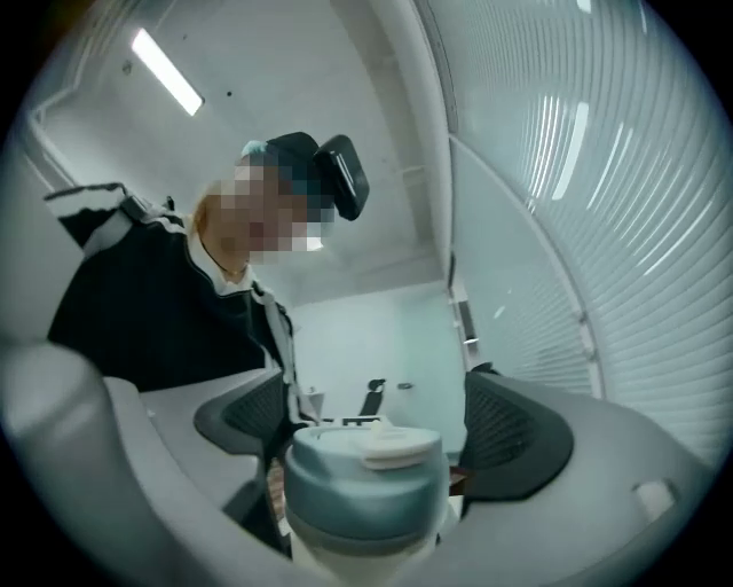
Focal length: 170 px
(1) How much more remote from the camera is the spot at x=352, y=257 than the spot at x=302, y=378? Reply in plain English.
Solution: Just about 0.85 m.
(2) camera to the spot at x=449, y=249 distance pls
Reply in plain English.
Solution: Looks like 1.89 m.
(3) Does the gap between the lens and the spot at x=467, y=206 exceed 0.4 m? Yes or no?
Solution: yes
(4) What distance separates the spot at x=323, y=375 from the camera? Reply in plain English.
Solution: I'd say 2.58 m.
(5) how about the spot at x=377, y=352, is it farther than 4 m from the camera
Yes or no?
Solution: no
